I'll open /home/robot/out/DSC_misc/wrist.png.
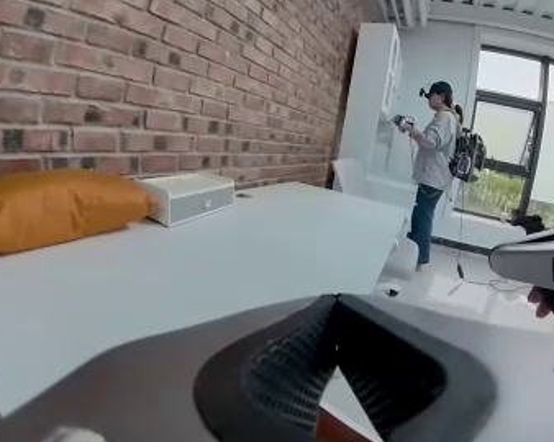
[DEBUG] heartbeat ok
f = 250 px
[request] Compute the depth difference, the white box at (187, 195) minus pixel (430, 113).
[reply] -169 centimeters
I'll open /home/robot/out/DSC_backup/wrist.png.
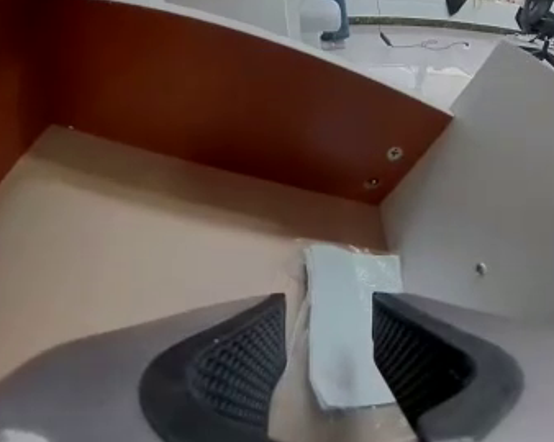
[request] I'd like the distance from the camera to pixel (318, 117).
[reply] 14 centimeters
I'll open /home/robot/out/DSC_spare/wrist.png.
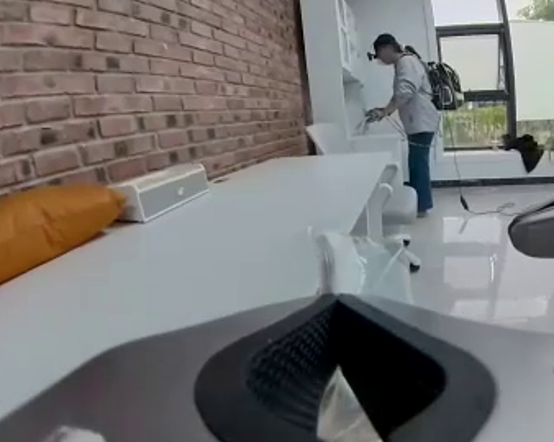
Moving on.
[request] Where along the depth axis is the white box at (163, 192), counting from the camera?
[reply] 58 centimeters
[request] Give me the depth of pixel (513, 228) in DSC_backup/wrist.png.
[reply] 8 centimeters
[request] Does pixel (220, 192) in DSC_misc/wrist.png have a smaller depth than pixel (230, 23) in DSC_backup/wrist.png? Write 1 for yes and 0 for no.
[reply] 0
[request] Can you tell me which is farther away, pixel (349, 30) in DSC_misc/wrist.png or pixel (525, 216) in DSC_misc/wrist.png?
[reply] Pixel (525, 216) in DSC_misc/wrist.png
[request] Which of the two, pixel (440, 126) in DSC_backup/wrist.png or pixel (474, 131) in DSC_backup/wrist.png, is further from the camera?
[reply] Pixel (440, 126) in DSC_backup/wrist.png
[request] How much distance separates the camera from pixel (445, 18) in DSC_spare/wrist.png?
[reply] 187 centimeters
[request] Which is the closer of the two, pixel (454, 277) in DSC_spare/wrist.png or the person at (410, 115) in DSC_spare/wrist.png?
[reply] Pixel (454, 277) in DSC_spare/wrist.png
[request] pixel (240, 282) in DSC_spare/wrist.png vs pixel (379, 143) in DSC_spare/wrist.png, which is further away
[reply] Pixel (379, 143) in DSC_spare/wrist.png
